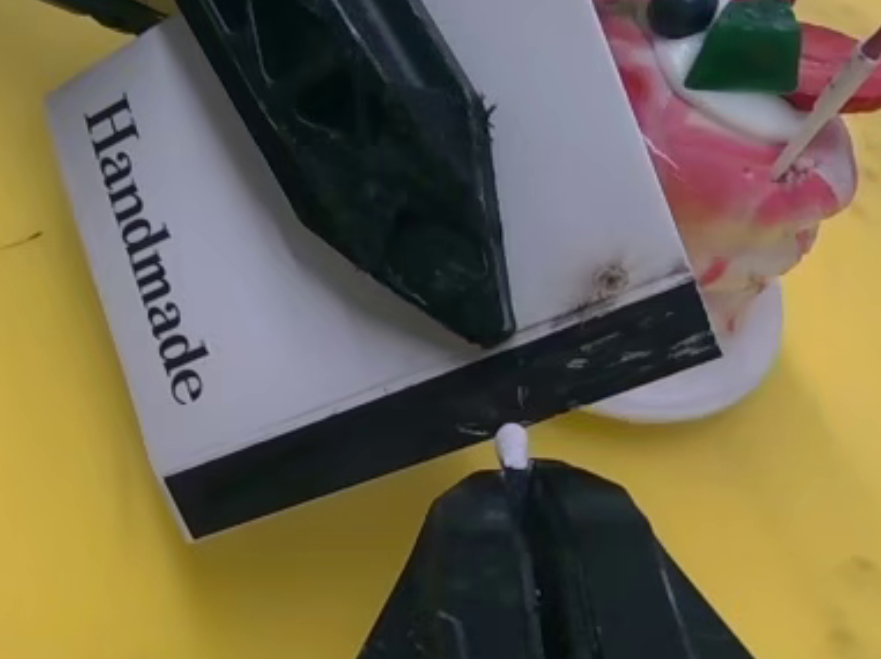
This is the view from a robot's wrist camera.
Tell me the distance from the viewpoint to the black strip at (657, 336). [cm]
Close to 12.1 centimetres.

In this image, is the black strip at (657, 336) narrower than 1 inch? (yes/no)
yes

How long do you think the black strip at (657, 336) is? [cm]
I make the black strip at (657, 336) about 8.6 centimetres.

